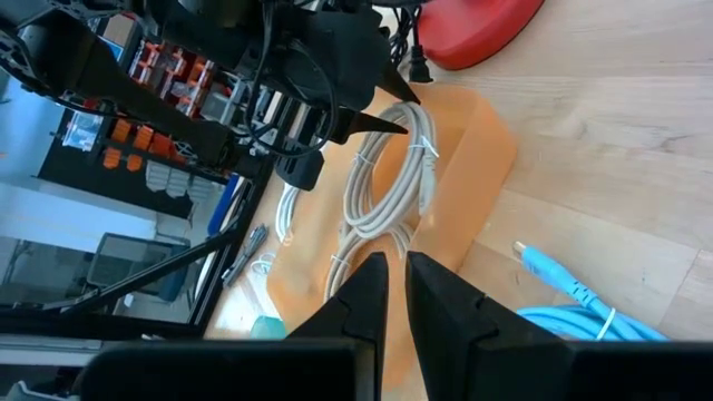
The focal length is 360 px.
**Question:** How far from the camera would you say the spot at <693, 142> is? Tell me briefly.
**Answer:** About 19.8cm.

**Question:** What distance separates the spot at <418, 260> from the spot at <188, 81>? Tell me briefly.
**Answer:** About 237.7cm.

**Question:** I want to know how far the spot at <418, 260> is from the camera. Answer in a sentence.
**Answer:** I'd estimate 9.7cm.

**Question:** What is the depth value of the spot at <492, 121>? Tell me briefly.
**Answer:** Around 25.8cm.

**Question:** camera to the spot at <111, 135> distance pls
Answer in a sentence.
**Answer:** I'd estimate 235.9cm.

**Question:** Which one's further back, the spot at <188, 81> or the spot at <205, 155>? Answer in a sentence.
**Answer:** The spot at <188, 81> is the more distant one.

